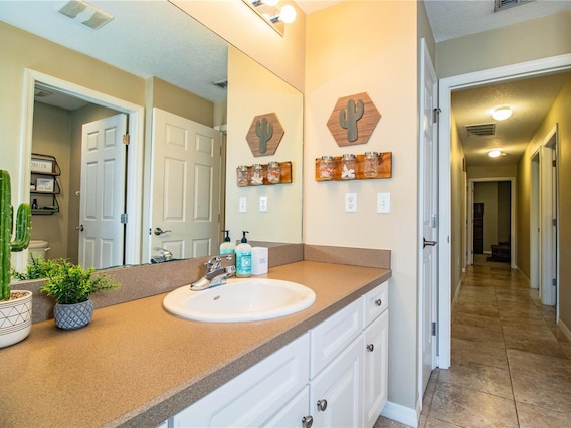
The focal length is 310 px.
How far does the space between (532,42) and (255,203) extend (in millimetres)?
2114

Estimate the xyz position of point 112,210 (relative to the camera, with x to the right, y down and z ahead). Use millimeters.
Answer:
(-575, -12, 1046)

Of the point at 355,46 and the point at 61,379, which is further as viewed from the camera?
the point at 355,46

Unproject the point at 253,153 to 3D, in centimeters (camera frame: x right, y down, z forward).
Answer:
(-18, -35, 175)

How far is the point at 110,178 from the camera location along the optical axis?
104 centimetres

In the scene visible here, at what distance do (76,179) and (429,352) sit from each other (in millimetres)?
2234

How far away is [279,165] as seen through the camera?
6.25ft

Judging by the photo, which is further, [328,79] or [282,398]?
[328,79]

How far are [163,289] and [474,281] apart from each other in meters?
5.42

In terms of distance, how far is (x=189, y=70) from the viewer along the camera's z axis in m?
1.33

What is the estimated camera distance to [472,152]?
5775mm

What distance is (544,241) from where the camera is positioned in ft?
12.6

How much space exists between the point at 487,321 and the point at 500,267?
4.22m

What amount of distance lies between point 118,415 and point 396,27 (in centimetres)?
198

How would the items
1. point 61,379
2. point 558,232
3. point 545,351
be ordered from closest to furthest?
point 61,379 → point 545,351 → point 558,232

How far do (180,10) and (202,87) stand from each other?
292mm

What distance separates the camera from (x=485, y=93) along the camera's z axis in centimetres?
311

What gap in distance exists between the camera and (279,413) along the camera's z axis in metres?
0.79

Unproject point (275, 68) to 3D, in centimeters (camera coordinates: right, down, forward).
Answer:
(-5, -84, 178)

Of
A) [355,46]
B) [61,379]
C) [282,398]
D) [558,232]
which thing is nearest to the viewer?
[61,379]

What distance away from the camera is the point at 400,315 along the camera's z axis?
1.63 metres

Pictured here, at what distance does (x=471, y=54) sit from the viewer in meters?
2.17

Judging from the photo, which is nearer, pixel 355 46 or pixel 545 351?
pixel 355 46
